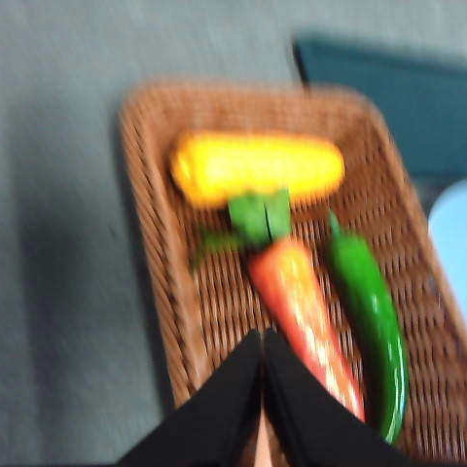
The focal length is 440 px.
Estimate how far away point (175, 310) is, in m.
0.220
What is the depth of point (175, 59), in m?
0.366
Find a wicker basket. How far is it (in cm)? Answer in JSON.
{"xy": [454, 422], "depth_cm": 29.2}
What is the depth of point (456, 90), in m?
0.507
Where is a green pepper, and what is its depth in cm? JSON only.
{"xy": [359, 282], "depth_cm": 30.4}
